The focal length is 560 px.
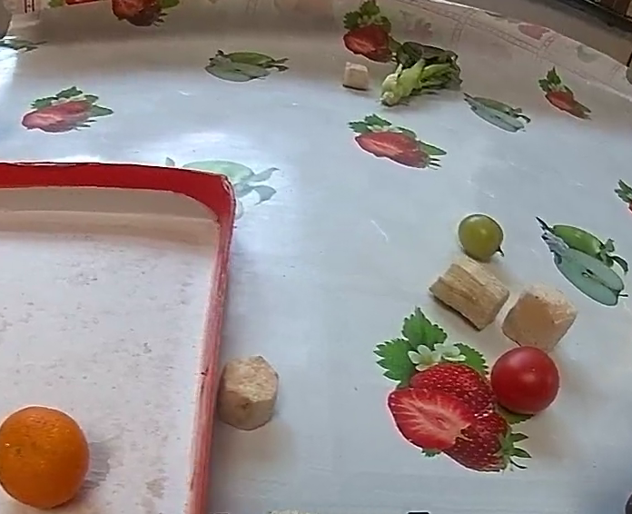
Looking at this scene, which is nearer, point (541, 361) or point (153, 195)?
point (541, 361)

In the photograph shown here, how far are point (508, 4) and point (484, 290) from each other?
128.1 cm

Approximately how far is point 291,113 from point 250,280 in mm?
220

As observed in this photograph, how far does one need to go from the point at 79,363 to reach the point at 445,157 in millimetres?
331

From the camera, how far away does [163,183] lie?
306 millimetres

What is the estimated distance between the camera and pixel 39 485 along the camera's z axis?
0.155m

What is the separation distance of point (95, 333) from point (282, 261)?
0.355 ft

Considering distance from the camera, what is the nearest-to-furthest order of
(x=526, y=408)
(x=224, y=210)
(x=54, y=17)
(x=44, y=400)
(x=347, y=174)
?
1. (x=44, y=400)
2. (x=526, y=408)
3. (x=224, y=210)
4. (x=347, y=174)
5. (x=54, y=17)

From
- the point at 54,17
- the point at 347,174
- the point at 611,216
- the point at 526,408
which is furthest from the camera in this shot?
the point at 54,17

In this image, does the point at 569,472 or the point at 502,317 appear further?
the point at 502,317

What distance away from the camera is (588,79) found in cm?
70.2

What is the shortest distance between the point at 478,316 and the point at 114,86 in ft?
1.217

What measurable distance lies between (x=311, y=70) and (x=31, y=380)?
44.4cm

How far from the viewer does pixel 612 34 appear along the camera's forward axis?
51.48 inches

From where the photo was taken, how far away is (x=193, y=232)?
306 mm

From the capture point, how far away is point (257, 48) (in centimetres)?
59.2

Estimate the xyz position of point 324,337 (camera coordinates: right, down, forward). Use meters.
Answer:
(0.004, 0.038, 0.262)

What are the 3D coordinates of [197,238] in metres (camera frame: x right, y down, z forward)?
(-0.064, -0.011, 0.302)

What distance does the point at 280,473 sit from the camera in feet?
0.658

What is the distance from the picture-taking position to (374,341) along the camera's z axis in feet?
0.873

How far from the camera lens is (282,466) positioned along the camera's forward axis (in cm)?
20.3

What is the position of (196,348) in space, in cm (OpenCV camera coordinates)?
(-5.3, 3.9, 24.2)

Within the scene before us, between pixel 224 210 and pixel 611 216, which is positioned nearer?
pixel 224 210
